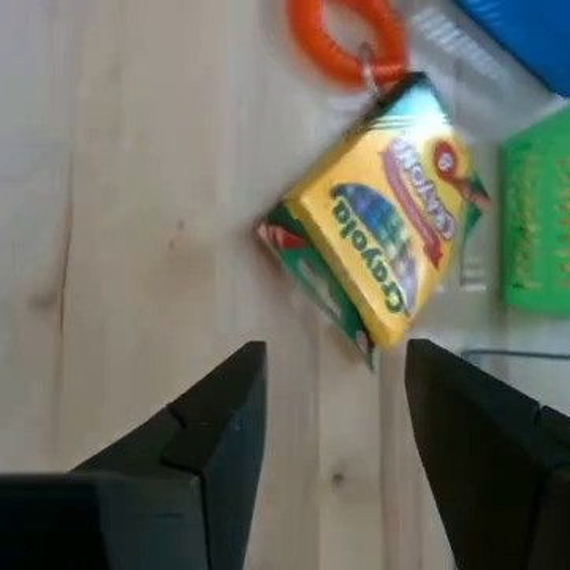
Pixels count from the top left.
Query: how far left right up down to get on the crayon box seen at (x=380, y=231)
(in cm)
Result: right: 2.0 cm / up: 0.5 cm
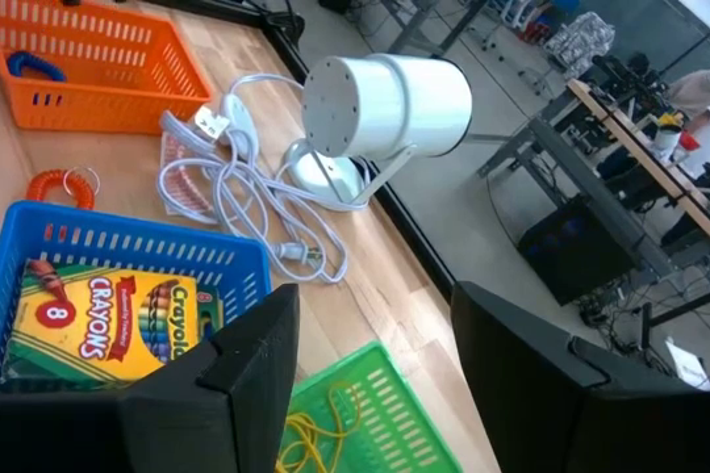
Query: how far left right up down to get on the green basket seen at (x=354, y=393)
(in cm)
Result: left: 0.5 cm / down: 17.9 cm
